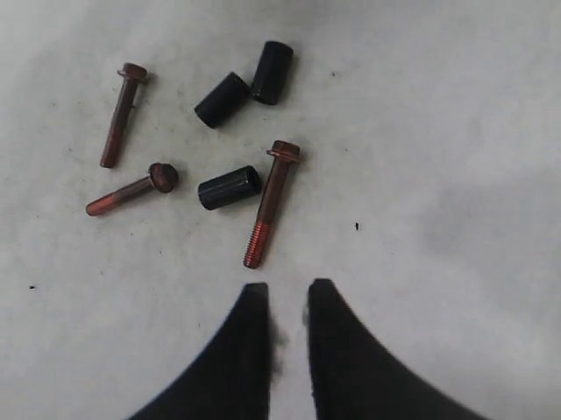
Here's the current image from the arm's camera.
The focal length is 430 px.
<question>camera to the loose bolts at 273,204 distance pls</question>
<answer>23.2 cm.</answer>
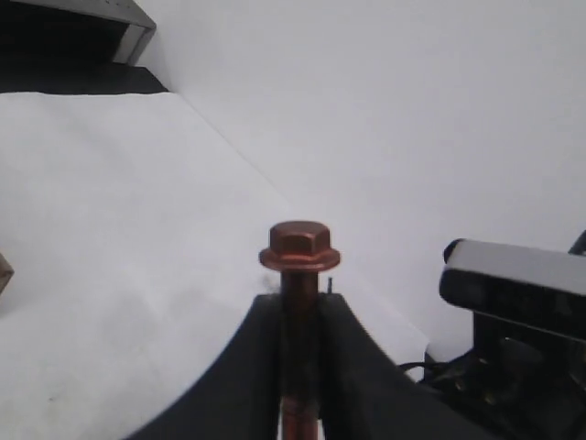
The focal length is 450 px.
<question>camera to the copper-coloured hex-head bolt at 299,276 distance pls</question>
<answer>10.3 cm.</answer>
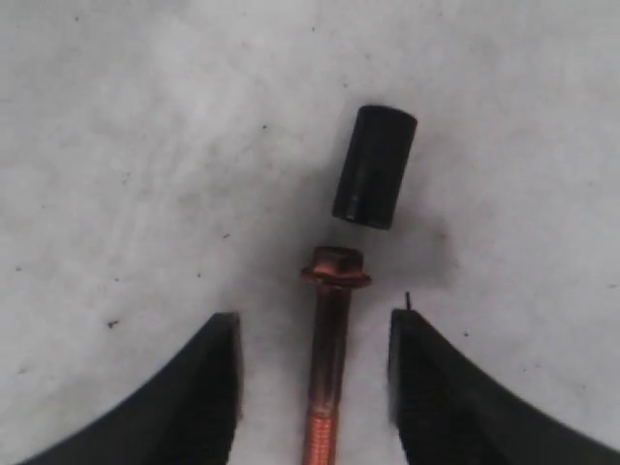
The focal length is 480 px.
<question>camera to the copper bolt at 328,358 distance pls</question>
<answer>14.9 cm.</answer>
